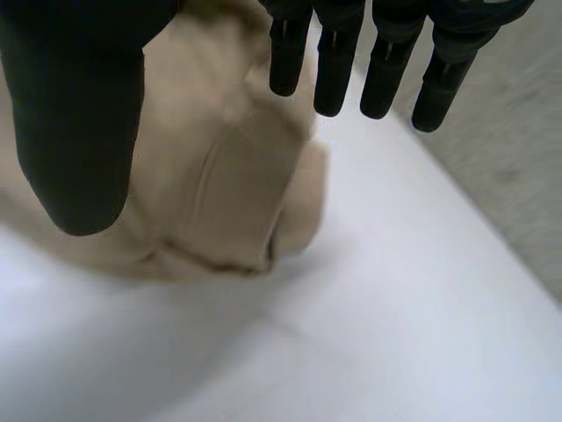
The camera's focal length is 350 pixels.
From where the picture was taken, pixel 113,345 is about 169 millimetres away.
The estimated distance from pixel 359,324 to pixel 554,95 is 494 millimetres.
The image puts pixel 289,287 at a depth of 247 millimetres.
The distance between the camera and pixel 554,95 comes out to 503 millimetres.
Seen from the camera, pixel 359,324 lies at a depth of 257 millimetres.
